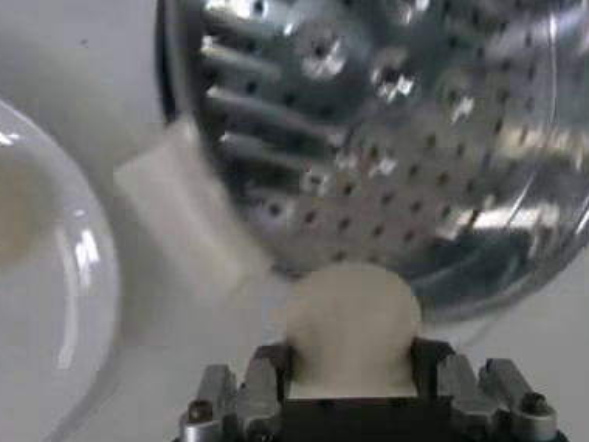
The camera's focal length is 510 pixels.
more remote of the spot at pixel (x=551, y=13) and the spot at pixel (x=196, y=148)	The spot at pixel (x=551, y=13).
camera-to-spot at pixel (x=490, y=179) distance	36 cm.
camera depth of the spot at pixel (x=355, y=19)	33 cm.
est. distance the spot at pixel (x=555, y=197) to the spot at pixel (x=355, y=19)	18 cm.
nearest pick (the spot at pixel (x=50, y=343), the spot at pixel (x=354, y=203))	The spot at pixel (x=354, y=203).
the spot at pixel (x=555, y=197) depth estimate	34 cm.
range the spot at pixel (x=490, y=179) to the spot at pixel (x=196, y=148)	22 cm.
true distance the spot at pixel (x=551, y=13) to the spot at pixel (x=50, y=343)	46 cm.
